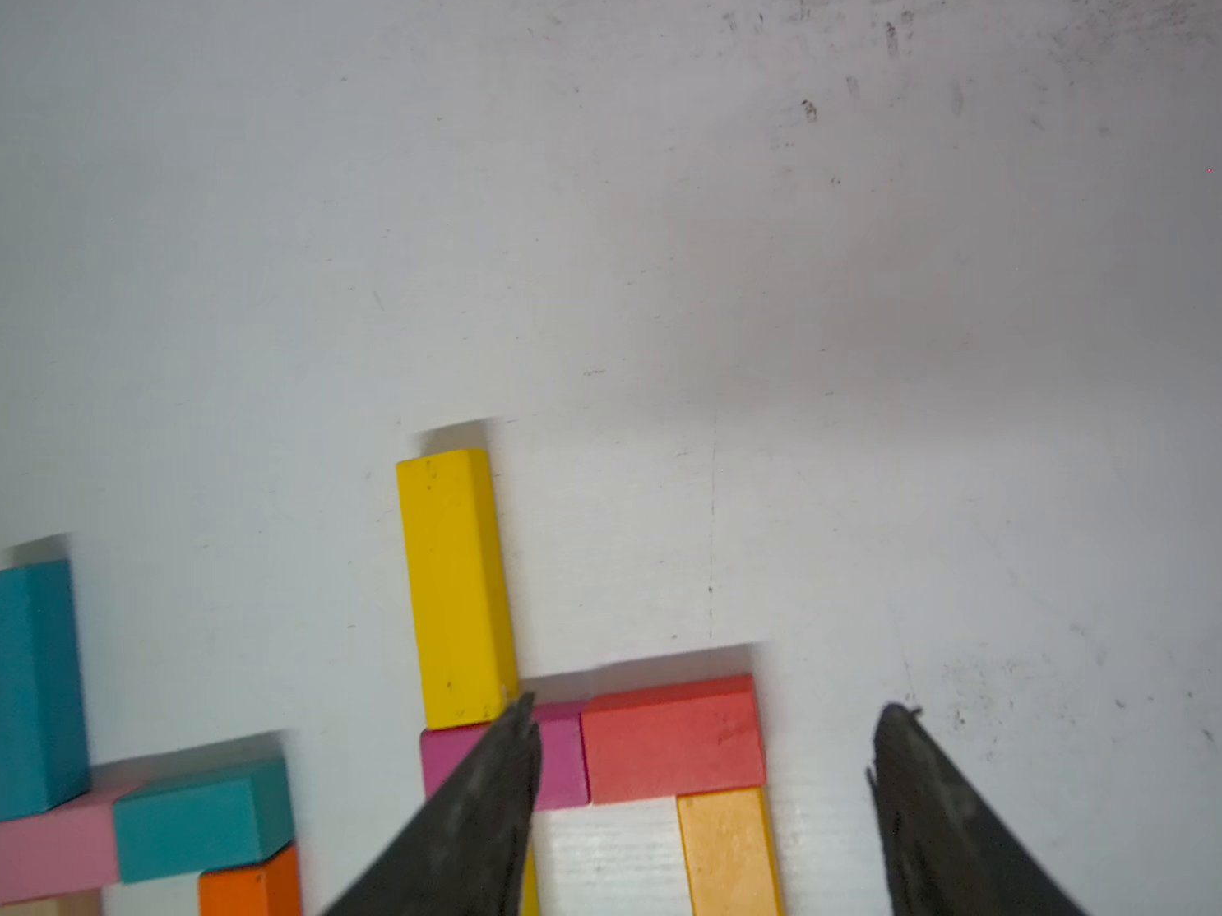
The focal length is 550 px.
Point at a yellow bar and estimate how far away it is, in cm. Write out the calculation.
Location: (446, 482)
Edge pixels: (411, 594), (504, 583)
Size in pixels = √((504 - 411)² + (594 - 583)²) = 94 px
Real size ≈ 3.3 cm
Distance from the camera = focal length · real size / size in pixels = 550 · 3.3 / 94 = 19.3 cm
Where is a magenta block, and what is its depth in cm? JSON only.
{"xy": [446, 746], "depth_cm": 19.6}
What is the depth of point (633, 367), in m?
0.22
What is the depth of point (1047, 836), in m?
0.19
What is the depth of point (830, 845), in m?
0.20
